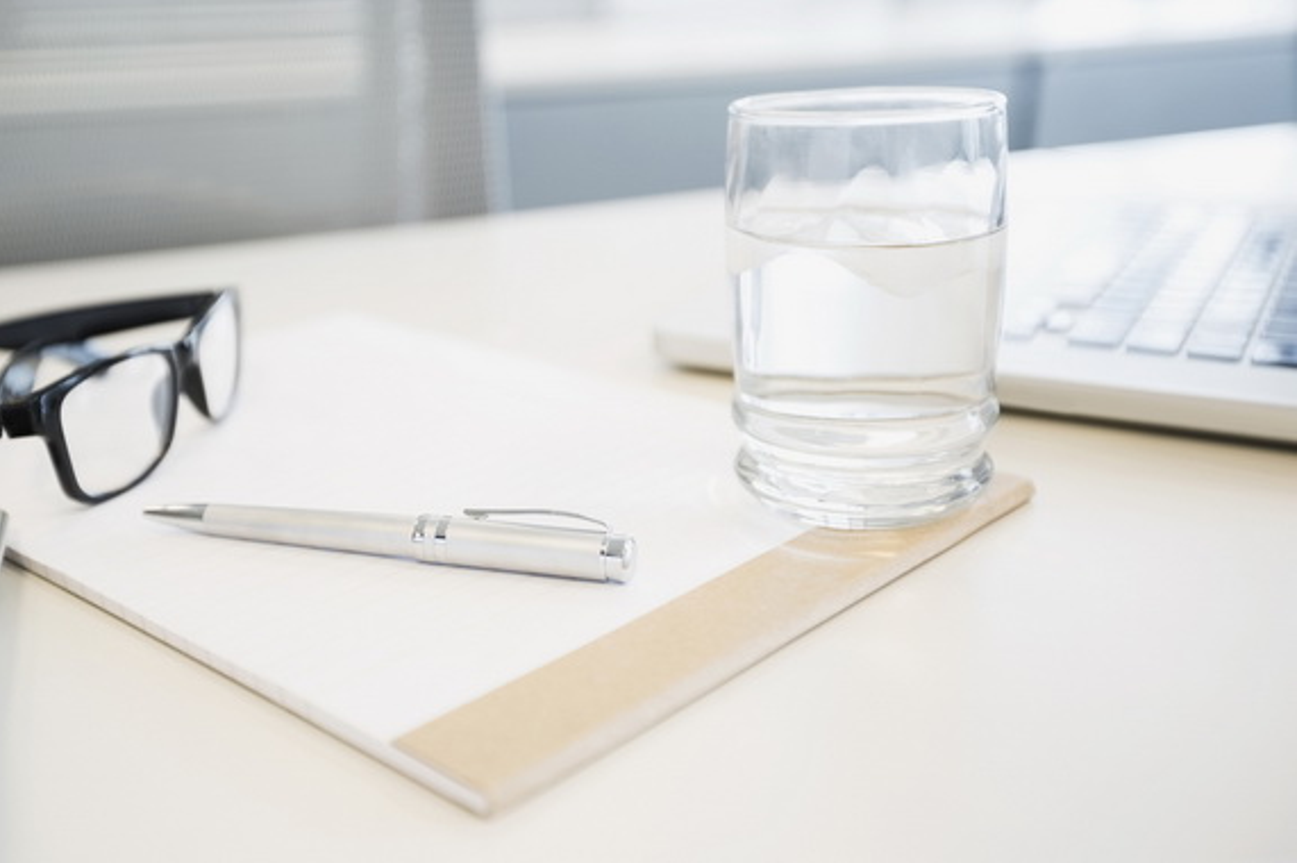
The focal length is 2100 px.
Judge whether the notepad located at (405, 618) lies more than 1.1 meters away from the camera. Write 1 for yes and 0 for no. 0
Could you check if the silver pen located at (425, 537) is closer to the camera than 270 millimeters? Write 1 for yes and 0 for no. 0
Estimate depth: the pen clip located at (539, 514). 55.7 centimeters
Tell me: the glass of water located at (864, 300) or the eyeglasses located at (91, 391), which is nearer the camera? the glass of water
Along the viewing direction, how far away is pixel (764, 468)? 58.1 centimeters
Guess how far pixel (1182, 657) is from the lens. 50.0 centimeters
